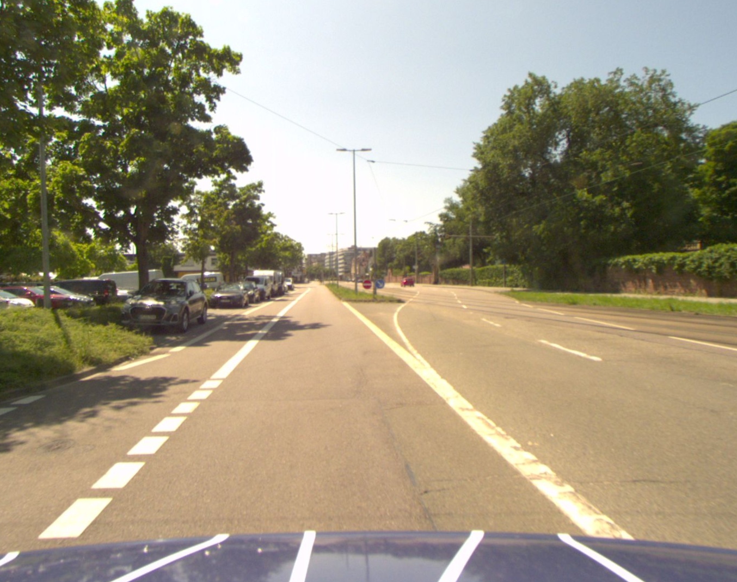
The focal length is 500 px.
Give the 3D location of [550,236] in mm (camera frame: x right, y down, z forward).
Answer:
(13354, -4099, 39496)

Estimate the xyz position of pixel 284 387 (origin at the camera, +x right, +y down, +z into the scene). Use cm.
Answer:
(-136, 149, 757)

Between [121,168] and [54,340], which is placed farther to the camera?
[121,168]

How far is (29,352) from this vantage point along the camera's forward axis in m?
8.82

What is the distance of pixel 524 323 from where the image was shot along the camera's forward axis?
16522mm

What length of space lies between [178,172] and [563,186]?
37.9 metres

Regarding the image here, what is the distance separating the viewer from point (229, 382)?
8.11 metres

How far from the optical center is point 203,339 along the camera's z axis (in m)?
14.3

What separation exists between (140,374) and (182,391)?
81.6 inches

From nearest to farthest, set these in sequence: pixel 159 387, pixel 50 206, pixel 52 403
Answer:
pixel 52 403 < pixel 159 387 < pixel 50 206

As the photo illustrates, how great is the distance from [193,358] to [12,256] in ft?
142

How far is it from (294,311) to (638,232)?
27061 mm

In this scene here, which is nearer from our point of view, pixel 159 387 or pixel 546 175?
pixel 159 387

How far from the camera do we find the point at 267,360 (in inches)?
394

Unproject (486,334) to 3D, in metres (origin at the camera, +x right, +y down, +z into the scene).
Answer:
(3.01, 1.16, 13.69)

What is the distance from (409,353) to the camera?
10.4 m

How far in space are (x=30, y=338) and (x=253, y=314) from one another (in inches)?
514

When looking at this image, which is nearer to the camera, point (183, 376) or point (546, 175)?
point (183, 376)

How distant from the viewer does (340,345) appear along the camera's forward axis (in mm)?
11768

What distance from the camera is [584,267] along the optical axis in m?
39.8

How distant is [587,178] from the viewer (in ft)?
144

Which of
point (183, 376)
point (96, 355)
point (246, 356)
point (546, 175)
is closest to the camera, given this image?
point (183, 376)

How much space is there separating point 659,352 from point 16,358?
1226 centimetres
